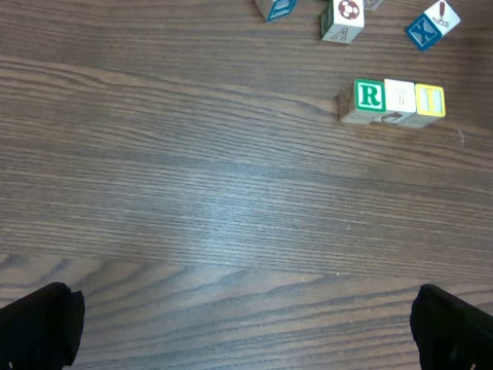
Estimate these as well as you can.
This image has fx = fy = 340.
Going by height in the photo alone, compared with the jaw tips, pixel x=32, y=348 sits lower.
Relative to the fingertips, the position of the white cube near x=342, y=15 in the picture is higher.
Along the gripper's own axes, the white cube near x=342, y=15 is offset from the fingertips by 10 centimeters to the right, 8 centimeters up and 27 centimeters forward.
